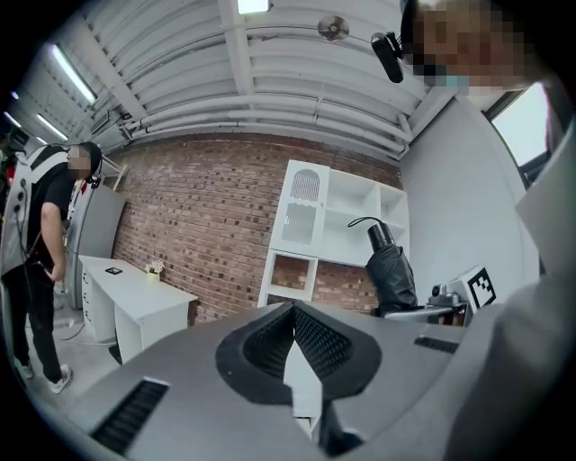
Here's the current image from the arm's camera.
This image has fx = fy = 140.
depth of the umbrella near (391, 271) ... 17 cm
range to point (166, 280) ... 99 cm
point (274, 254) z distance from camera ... 86 cm
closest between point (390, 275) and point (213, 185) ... point (390, 275)
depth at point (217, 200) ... 115 cm
